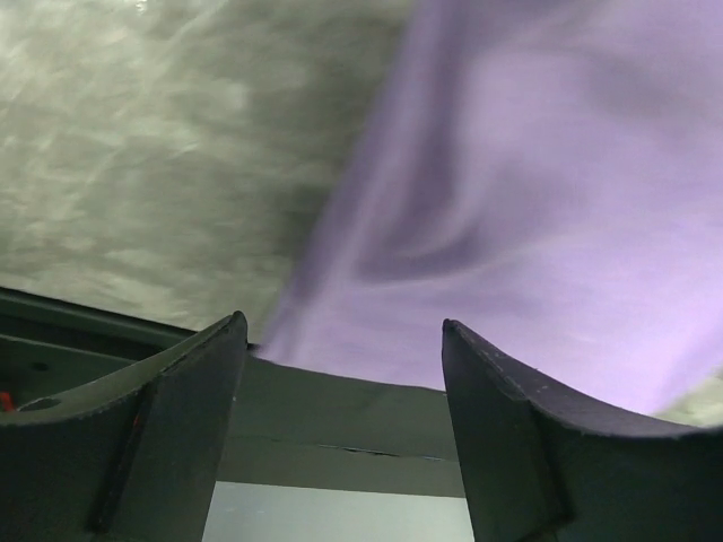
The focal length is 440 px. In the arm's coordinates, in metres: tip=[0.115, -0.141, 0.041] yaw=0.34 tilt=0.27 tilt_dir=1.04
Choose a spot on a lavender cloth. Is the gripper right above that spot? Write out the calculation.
Lavender cloth: pixel (528, 197)
Spot straight below the gripper: (327, 259)
Error right in the picture ≈ 0.079 m
Error up in the picture ≈ 0.022 m
Picture right, in the arm's axes = (cos(yaw), sin(yaw)) = (cos(0.34), sin(0.34)) = (0.943, 0.333)
Picture up, in the arm's axes = (-sin(yaw), cos(yaw)) = (-0.333, 0.943)
Move = error right × picture right + error up × picture up = 0.079 × (0.943, 0.333) + 0.022 × (-0.333, 0.943) = (0.067, 0.047) m
Target = tip + move = (0.115, -0.141) + (0.067, 0.047) = (0.182, -0.094) m
Distance to move = √(0.067² + 0.047²) = 0.082 m
Lined up (within 0.02 m)? 0.082 ≥ 0.02, so no
